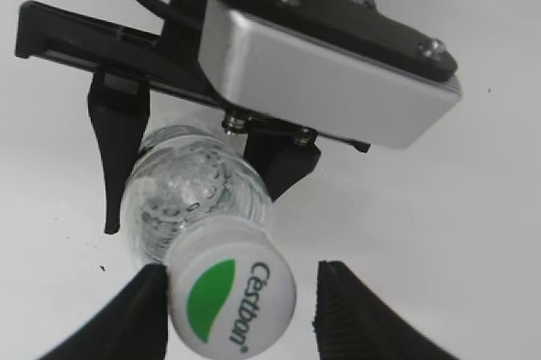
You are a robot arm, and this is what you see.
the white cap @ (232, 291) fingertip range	2.1 centimeters
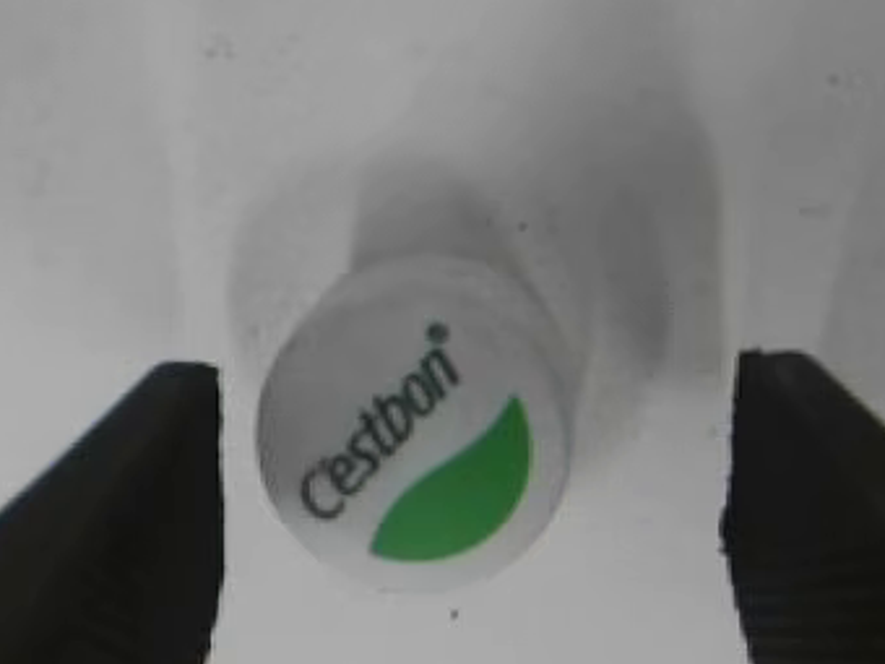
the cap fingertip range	0.7 centimeters
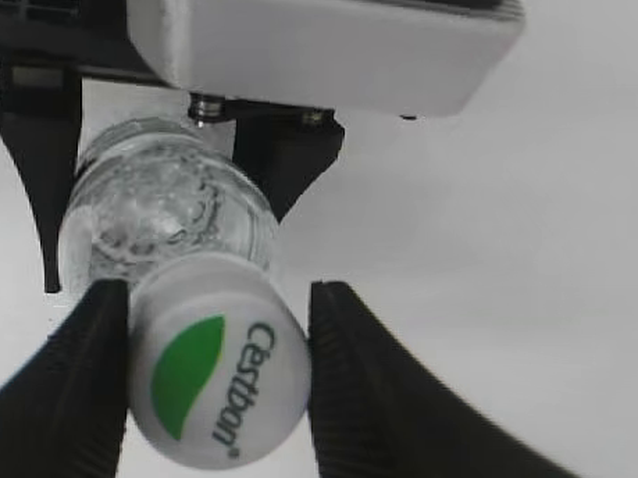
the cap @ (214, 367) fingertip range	1.7 centimeters
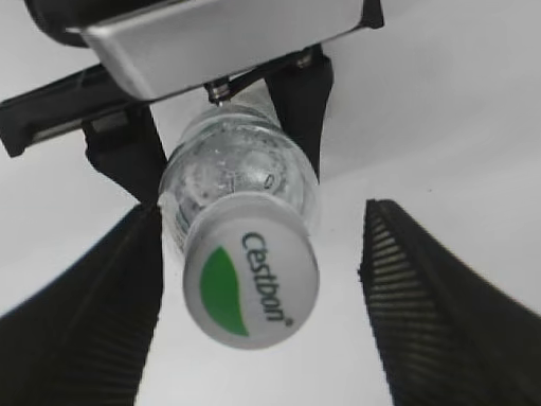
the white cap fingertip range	1.2 centimeters
